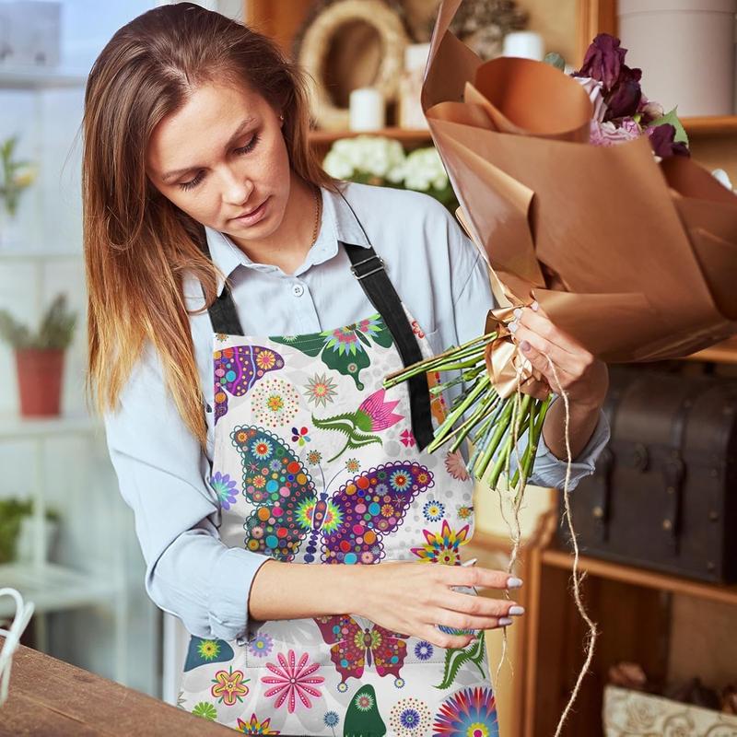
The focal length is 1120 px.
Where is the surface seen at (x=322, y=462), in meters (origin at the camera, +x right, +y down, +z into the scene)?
(-0.06, 0.13, 1.54)

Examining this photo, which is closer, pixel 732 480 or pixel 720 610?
pixel 732 480

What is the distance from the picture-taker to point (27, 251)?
2.90m

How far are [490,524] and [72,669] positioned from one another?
1.77m

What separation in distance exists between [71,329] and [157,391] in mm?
1587

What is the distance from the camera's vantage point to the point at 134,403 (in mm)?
1511

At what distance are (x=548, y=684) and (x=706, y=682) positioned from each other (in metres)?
0.44

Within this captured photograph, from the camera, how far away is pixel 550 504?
273 centimetres

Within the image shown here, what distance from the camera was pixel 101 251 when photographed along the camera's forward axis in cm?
154

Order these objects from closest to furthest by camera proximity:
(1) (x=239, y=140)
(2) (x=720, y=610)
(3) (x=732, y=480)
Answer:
(1) (x=239, y=140)
(3) (x=732, y=480)
(2) (x=720, y=610)

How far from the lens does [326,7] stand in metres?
2.98

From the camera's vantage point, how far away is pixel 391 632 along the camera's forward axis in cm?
152

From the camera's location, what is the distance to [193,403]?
1515 millimetres

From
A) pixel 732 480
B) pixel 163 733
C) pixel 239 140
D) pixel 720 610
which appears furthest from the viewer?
pixel 720 610

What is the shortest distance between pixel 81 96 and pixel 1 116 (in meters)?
0.22

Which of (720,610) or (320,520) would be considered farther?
(720,610)

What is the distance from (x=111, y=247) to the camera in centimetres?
155

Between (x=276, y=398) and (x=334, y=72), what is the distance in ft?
6.05

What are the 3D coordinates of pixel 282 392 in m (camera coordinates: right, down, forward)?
(-0.12, 0.03, 1.55)

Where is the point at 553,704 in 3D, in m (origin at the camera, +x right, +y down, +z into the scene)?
(0.45, 0.83, 2.76)

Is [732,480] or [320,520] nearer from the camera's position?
[320,520]

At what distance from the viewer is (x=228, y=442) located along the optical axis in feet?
5.03

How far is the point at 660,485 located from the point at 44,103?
1802 millimetres
